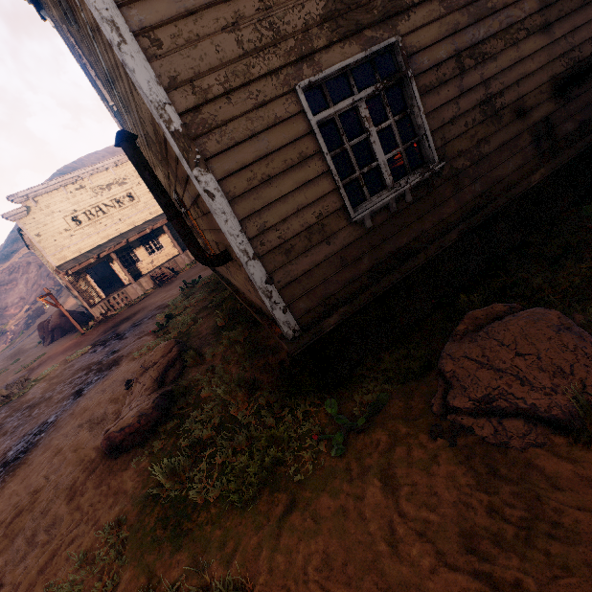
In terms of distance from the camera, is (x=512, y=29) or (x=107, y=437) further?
(x=107, y=437)

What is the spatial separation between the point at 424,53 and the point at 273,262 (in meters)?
3.01

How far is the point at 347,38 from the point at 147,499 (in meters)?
5.93

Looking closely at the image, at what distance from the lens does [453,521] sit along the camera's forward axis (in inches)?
91.4

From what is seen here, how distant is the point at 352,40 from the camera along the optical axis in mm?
3197

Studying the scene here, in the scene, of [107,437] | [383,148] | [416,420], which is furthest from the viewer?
[383,148]

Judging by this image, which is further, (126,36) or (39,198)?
(39,198)

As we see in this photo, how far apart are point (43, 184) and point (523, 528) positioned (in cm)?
2585

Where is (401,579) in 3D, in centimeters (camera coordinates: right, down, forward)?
(73, 196, 217)

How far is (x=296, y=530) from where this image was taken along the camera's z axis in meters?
2.77

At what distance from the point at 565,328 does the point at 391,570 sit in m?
2.55

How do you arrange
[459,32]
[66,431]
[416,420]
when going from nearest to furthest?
[416,420] < [459,32] < [66,431]

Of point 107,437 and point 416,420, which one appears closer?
point 416,420

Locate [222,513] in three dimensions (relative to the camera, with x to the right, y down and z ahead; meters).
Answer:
(-0.78, 2.31, 3.28)

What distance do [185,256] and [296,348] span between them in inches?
849

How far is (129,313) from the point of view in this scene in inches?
674

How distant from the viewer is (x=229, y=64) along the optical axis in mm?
2829

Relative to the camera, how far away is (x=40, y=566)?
3846 millimetres

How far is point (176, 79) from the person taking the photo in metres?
2.68

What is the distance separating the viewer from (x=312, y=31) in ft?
9.96

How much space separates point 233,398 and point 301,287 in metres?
2.35

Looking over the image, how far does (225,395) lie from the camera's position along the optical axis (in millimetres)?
4695

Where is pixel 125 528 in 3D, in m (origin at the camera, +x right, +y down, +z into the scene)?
(-2.06, 2.81, 3.73)
